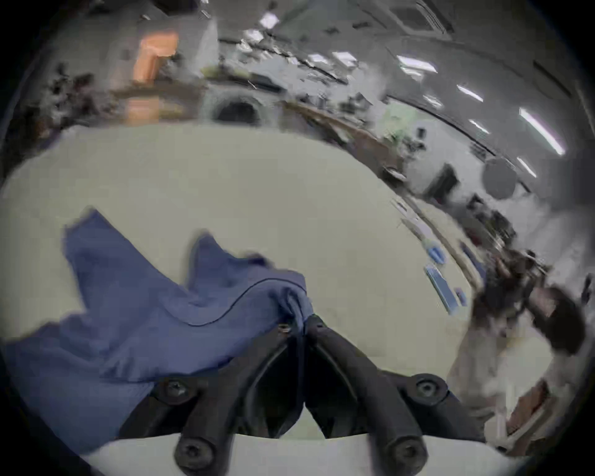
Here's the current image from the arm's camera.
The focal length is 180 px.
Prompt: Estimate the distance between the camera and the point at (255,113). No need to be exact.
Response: 44in.

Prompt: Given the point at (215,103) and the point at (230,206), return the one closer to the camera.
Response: The point at (230,206).

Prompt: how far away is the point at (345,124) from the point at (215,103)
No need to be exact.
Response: 46in.

